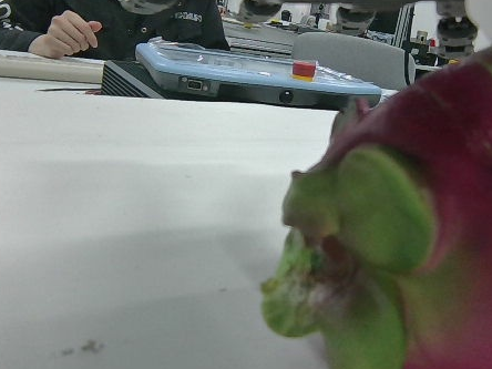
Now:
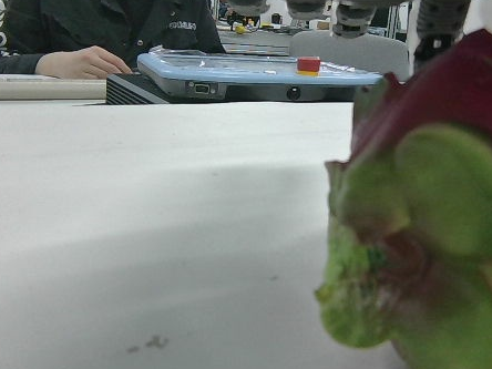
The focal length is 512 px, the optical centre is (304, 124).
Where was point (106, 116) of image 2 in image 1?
[93, 107]
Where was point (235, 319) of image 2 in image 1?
[175, 330]
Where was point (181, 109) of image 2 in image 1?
[169, 105]
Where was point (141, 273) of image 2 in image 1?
[92, 274]
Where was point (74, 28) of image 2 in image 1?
[81, 9]
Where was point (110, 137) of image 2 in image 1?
[91, 129]
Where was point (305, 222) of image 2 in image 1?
[267, 234]
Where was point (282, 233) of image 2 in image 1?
[241, 244]
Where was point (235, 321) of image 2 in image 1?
[174, 332]
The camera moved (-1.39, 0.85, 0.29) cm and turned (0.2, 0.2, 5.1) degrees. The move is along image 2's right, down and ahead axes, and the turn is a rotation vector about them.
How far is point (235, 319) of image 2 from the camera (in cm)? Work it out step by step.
Same point in image 1: (175, 330)
Lens distortion: small
Without the rotation = (175, 330) rotated by (-0.2, -0.2, -5.1) degrees = (192, 343)
Shift in x = 192 - 235 = -43 px
Pixels from centre = 192 - 304 = -112 px
Depth = (focal length * move right - pixels from centre * move ahead) / shift = (512 * (-1.39) - (-112) * 0.29) / (-43) = (-711.68 - (-32.48)) / (-43) = -679.2 / (-43) = 15.8 cm
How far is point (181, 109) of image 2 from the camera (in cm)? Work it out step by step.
Same point in image 1: (169, 105)
Lens distortion: small
Without the rotation = (169, 105) rotated by (-0.2, -0.2, -5.1) degrees = (166, 119)
Shift in x = 166 - 181 = -15 px
Pixels from centre = 166 - 304 = -138 px
Depth = (focal length * move right - pixels from centre * move ahead) / shift = (512 * (-1.39) - (-138) * 0.29) / (-15) = (-711.68 - (-40.02)) / (-15) = -671.66 / (-15) = 44.8 cm
